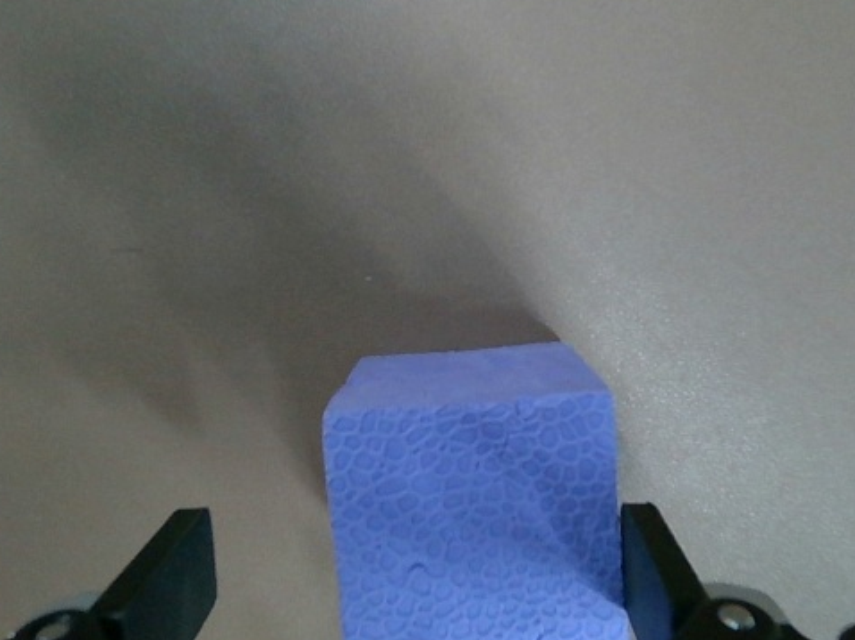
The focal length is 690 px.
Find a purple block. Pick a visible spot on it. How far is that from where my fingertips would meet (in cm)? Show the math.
Where the fingertips would meet: pixel (418, 514), depth: about 16.4 cm
Purple block: pixel (473, 496), depth: about 14.0 cm
Ahead = object depth - fingertip depth = 14.0 - 16.4 = -2.4 cm
Right of the fingertips: about 1.3 cm
Down from the fingertips: about -1.2 cm
Distance = sqrt(ahead^2 + right^2 + down^2) = sqrt((-2.4)^2 + 1.3^2 + (-1.2)^2) = 3.0 cm
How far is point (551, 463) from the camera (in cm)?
14.0
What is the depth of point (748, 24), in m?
0.194
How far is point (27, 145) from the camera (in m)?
0.195
